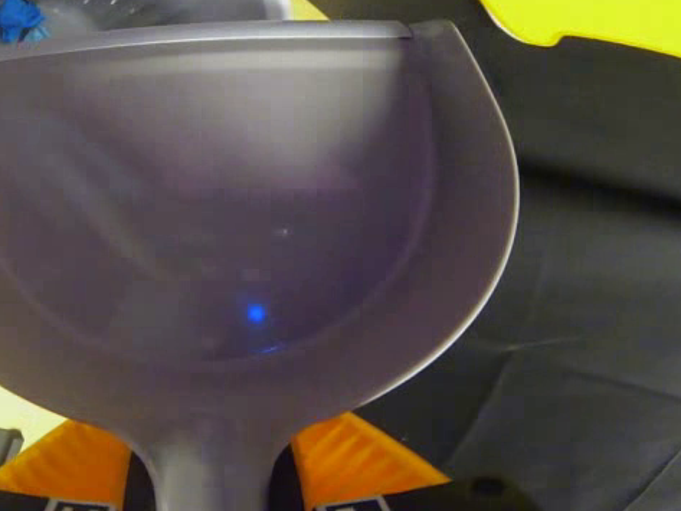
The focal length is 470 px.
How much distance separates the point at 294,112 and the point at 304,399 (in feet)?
0.361

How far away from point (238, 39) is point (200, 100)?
1.15 inches

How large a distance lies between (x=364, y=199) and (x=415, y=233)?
23mm

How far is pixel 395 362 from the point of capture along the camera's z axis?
129 mm

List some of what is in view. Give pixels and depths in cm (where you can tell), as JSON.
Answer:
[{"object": "small blue scrap", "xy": [19, 16]}, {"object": "translucent grey plastic dustpan", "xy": [202, 219], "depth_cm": 15.4}]

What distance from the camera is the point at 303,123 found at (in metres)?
0.160

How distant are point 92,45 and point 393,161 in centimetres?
12.2

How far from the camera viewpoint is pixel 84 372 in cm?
12.1

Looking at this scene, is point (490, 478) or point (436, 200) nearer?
point (490, 478)

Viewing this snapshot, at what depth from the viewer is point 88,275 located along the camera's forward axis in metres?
0.141

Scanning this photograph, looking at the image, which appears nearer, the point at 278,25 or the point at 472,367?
the point at 278,25

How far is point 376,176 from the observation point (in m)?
0.167

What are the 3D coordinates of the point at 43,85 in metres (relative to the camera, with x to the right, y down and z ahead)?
(-0.106, -0.069, 0.131)

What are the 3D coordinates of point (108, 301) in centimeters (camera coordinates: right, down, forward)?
(-7.7, 2.0, 14.1)

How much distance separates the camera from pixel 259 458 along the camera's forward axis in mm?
106

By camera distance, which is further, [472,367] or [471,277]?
[472,367]

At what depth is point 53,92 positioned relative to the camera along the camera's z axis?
0.435ft

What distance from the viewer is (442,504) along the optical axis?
8.0cm
